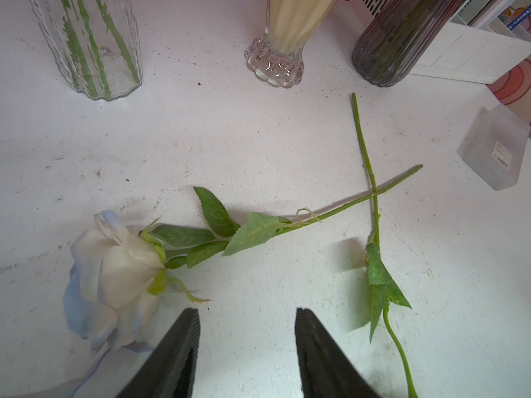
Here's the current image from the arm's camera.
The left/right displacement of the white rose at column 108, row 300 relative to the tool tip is 73 millimeters left.
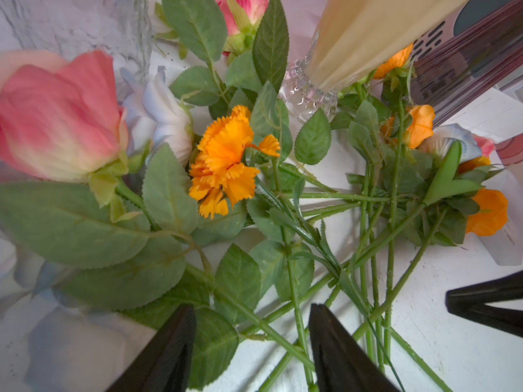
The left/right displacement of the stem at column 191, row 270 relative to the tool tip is 37 millimeters left.
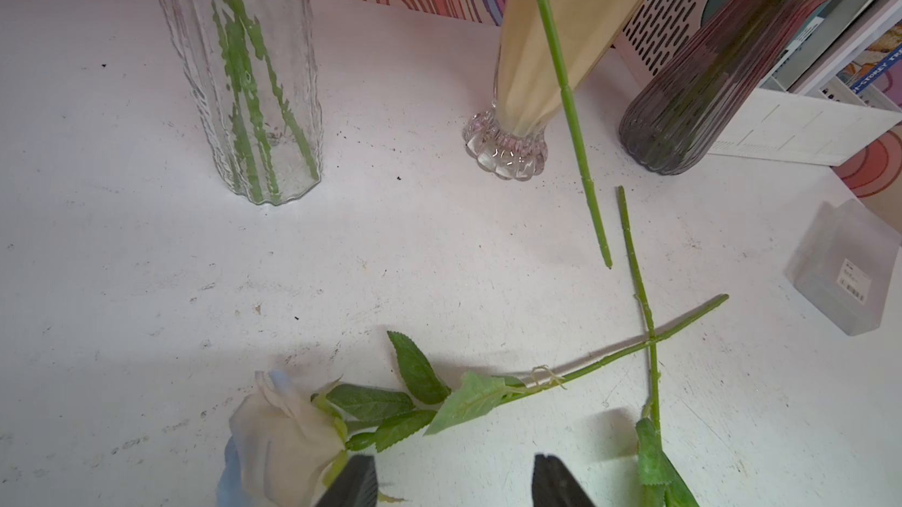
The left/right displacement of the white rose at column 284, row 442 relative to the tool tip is 74 millimeters left.
